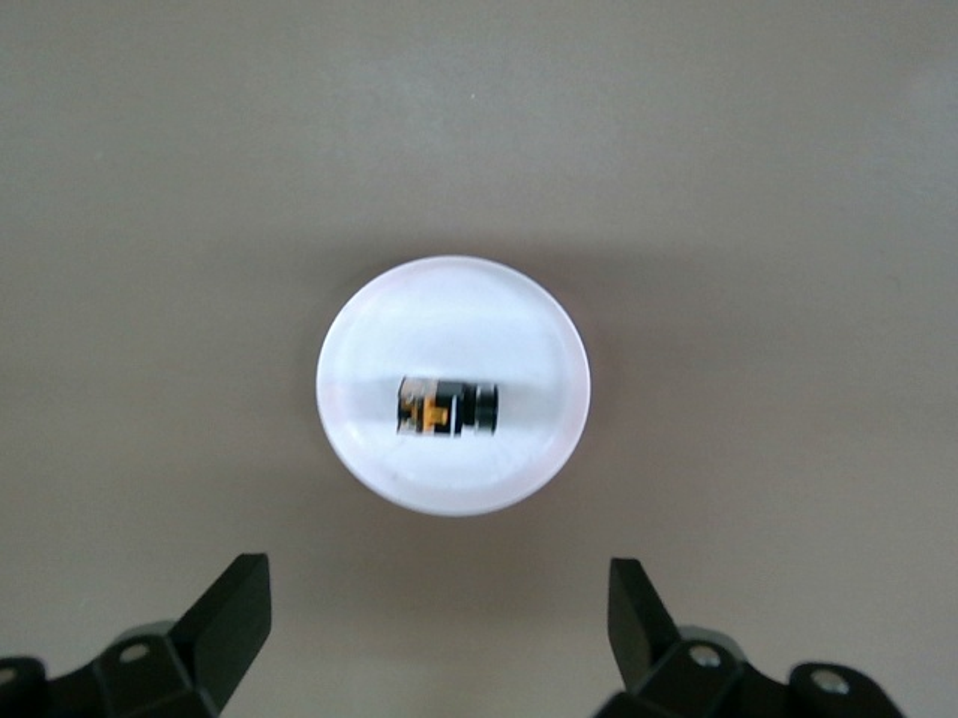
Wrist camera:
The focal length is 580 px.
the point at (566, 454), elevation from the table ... 0.6 inches
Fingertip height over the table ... 9.7 inches
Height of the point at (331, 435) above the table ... 0.6 inches
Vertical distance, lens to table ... 15.3 inches
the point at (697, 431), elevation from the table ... 0.0 inches
